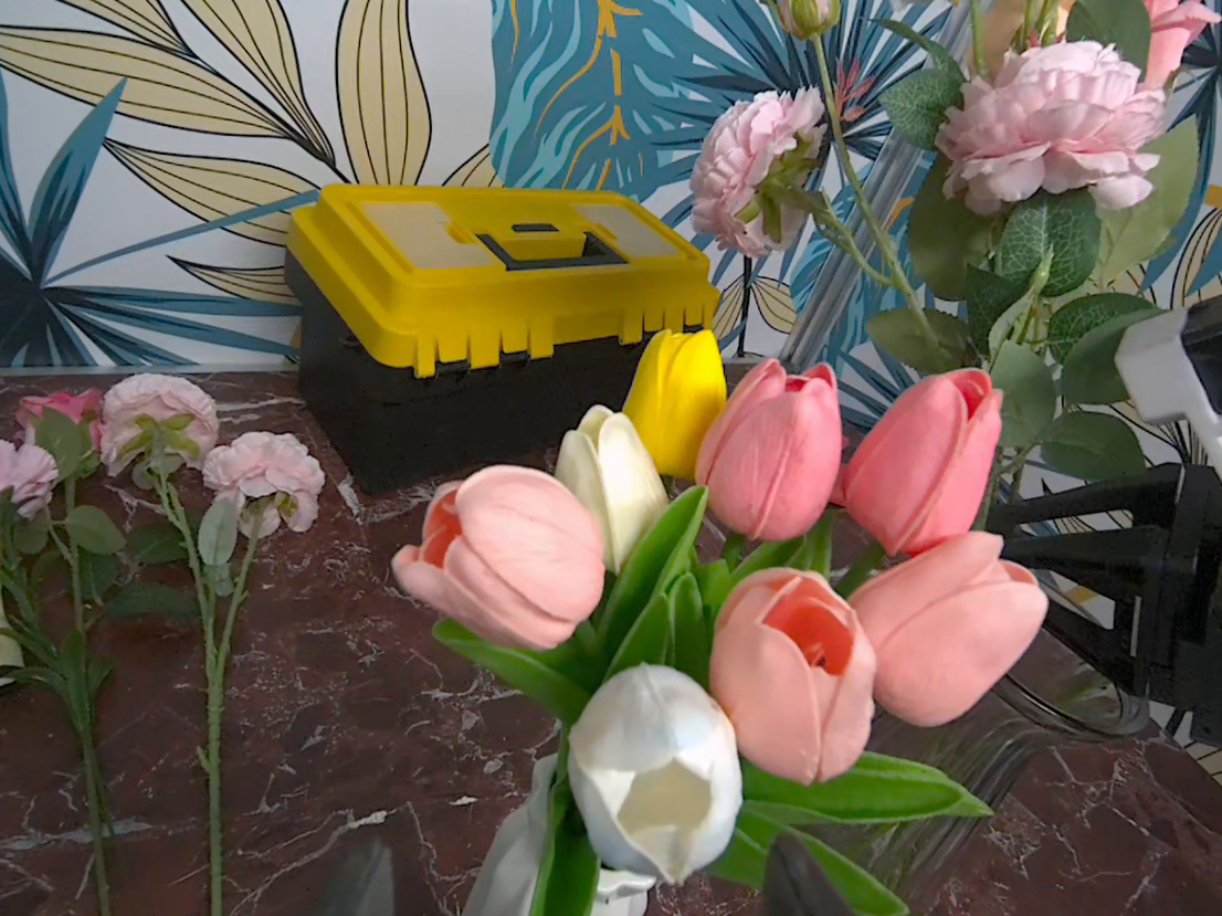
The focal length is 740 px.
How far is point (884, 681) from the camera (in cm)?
17.3
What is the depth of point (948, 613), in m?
0.168
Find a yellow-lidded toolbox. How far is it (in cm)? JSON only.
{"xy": [481, 301], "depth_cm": 52.8}
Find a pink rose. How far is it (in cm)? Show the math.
Location: (739, 158)
Endpoints: (699, 154), (802, 178)
Size in pixels = sqrt((802 - 699)^2 + (178 - 154)^2) = 106 px
Physical size ≈ 4.9 cm
Depth = focal length * physical size / size in pixels = 740 * 4.9 / 106 = 34.2 cm
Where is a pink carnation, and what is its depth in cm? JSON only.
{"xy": [1049, 126], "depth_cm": 27.1}
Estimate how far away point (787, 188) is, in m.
0.339
